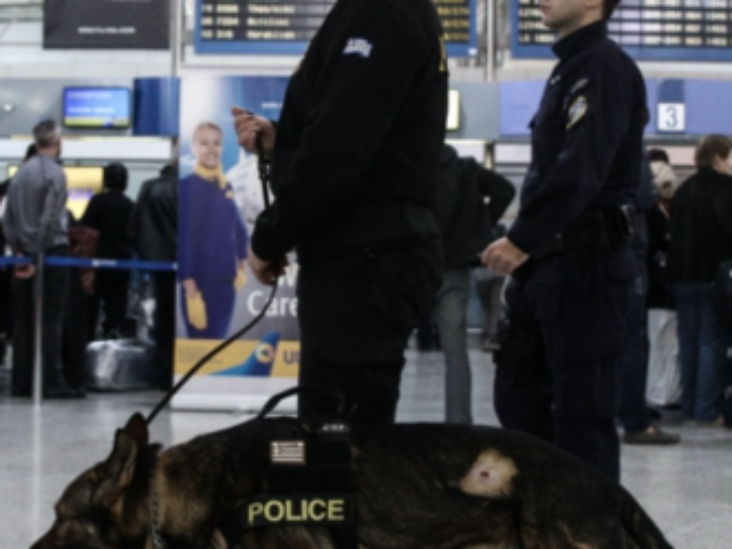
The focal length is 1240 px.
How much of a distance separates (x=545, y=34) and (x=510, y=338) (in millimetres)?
5482

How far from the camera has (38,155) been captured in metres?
8.68

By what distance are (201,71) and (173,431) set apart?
2.64 meters

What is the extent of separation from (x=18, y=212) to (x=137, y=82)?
182 inches

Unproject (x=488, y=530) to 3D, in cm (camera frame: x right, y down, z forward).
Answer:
(23, 48, 236)

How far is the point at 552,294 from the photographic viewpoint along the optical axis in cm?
342

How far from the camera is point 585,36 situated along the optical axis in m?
3.50

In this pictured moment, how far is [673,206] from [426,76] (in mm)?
5389

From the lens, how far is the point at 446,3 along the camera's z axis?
8584 mm

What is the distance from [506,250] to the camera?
3204 mm

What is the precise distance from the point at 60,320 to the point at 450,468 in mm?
6847

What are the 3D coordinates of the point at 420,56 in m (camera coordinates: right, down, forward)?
(0.11, -0.46, 2.57)

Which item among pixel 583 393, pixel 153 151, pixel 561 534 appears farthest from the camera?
pixel 153 151

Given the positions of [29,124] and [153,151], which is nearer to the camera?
[29,124]

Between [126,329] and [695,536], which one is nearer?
[695,536]

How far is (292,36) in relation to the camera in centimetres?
849

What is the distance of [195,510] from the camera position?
2.36 m

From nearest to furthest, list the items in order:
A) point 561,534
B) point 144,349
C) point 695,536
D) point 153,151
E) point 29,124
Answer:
point 561,534 < point 695,536 < point 144,349 < point 29,124 < point 153,151

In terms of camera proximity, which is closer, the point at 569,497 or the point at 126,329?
the point at 569,497

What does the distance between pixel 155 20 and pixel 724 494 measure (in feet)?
16.9

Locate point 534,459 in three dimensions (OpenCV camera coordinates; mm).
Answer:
(321, 350, 2384)

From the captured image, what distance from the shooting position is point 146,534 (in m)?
2.40

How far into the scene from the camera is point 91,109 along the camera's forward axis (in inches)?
520
